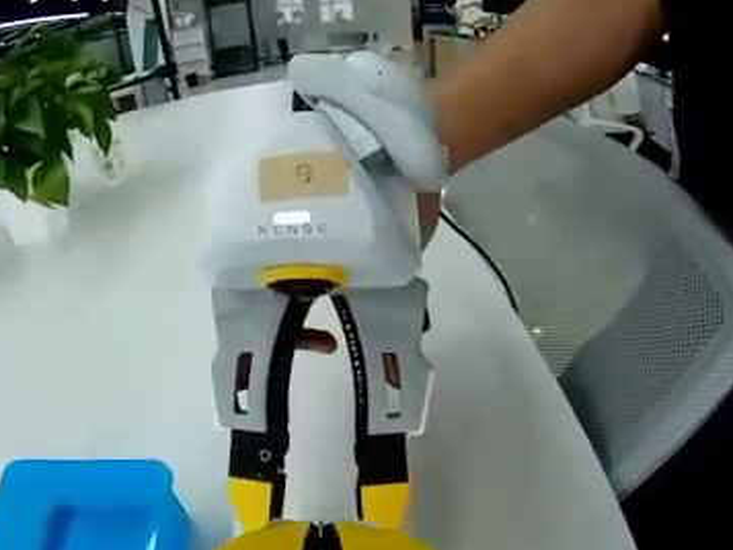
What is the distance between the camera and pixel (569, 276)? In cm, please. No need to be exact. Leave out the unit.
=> 36
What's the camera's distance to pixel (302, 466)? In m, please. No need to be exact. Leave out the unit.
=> 0.25
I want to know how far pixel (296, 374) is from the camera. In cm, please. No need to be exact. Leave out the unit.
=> 32
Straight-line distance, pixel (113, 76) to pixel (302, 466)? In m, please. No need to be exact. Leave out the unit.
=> 0.63
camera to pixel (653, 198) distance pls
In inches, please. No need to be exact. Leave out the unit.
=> 12
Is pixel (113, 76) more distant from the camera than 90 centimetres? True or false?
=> False
